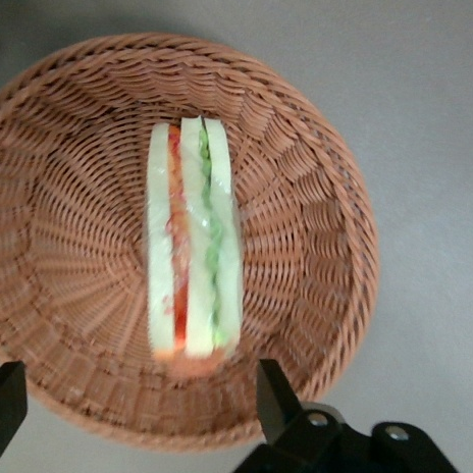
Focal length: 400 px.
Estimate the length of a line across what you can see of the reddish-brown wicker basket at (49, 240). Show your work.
Actual span ≈ 28.4 cm
Edge pixels: (7, 85), (319, 397)
Span in pixels = √((319 - 7)² + (397 - 85)²) = 441 px
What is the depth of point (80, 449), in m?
0.388
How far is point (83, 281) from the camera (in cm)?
31.5
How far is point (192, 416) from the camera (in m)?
0.303
